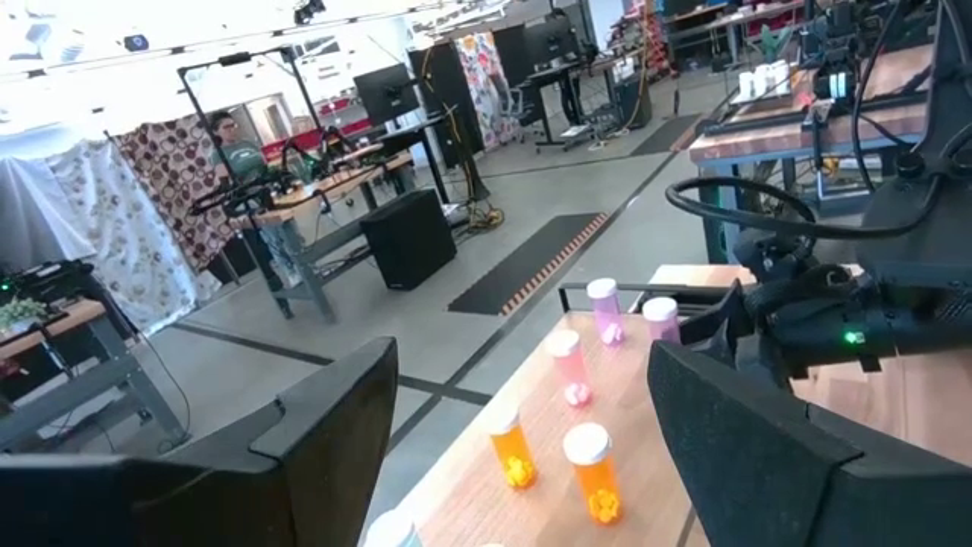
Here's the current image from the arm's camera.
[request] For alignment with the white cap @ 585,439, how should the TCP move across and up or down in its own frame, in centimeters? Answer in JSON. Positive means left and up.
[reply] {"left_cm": -4.6, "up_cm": -13.4}
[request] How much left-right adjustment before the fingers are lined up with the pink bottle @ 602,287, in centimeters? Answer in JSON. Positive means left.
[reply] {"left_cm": -9.4}
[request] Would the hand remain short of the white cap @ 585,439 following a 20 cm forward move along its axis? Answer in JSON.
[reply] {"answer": false}
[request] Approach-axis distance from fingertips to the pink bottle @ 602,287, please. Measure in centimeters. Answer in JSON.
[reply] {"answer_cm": 33.3}
